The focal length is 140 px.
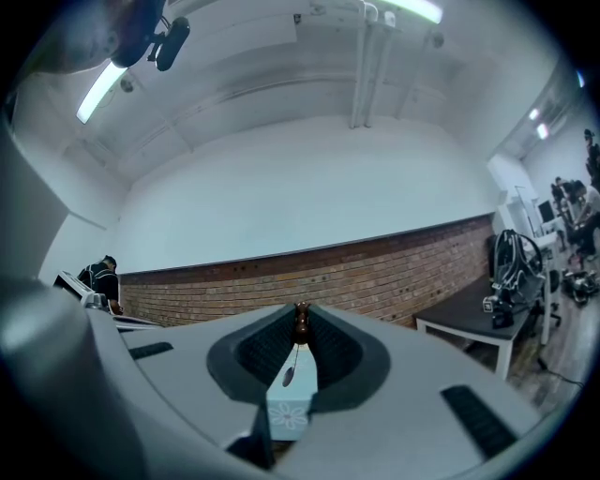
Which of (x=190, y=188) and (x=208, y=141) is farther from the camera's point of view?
(x=208, y=141)

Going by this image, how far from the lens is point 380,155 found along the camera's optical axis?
3.894 feet

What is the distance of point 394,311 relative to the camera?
2.967 feet

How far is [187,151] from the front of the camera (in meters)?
1.478

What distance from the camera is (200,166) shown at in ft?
4.437

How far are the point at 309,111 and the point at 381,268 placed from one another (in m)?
1.896

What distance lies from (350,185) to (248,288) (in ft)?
3.881

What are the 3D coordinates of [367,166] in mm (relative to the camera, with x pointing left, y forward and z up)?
(-615, 1151, 659)

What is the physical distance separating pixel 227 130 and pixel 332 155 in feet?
4.494

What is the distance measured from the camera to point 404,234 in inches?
42.32

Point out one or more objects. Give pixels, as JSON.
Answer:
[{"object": "spoon", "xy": [289, 377]}]

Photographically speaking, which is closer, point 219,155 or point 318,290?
point 318,290

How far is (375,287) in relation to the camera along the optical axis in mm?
979

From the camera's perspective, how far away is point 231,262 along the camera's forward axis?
1129 millimetres

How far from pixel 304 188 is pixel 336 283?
792 mm

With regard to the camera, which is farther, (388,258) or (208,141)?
(208,141)

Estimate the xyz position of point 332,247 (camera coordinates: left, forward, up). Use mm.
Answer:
(-247, 1103, -74)

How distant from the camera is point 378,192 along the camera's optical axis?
3.486ft
